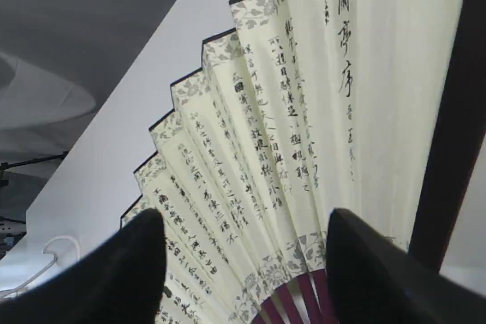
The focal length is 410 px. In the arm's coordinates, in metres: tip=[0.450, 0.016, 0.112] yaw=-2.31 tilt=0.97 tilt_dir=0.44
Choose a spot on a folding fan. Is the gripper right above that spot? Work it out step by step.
Folding fan: pixel (292, 136)
Going straight down, the gripper lands at: (451, 202)
Error right in the picture: about -0.104 m
Error up in the picture: about 0.030 m
Picture right, in the arm's axes = (cos(yaw), sin(yaw)) = (cos(-2.31), sin(-2.31)) = (-0.674, -0.739)
Picture up, in the arm's axes = (-sin(yaw), cos(yaw)) = (0.739, -0.674)
Move = error right * picture right + error up * picture up = -0.104 * (-0.674, -0.739) + 0.030 * (0.739, -0.674) = (0.092, 0.057) m
Target = tip + move = (0.450, 0.016) + (0.092, 0.057) = (0.542, 0.073) m
Distance to move = sqrt(0.092^2 + 0.057^2) = 0.108 m
Lined up (within 0.02 m)? 0.108 >= 0.02, so no
